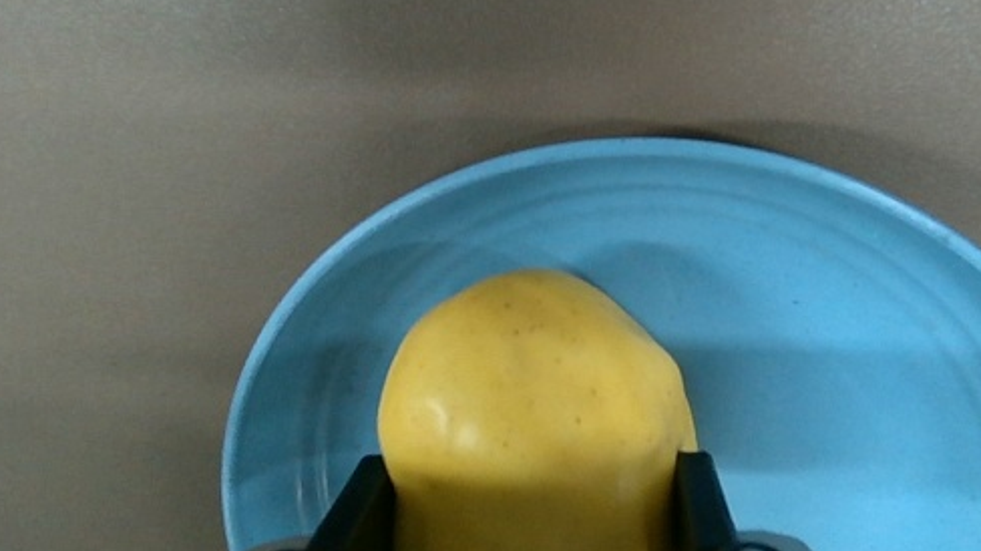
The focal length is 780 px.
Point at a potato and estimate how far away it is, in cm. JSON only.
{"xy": [535, 457], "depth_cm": 13.1}
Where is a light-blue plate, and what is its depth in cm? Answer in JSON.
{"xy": [905, 344], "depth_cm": 16.2}
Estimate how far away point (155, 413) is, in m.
0.209
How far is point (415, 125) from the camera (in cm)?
17.3
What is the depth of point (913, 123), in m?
0.157
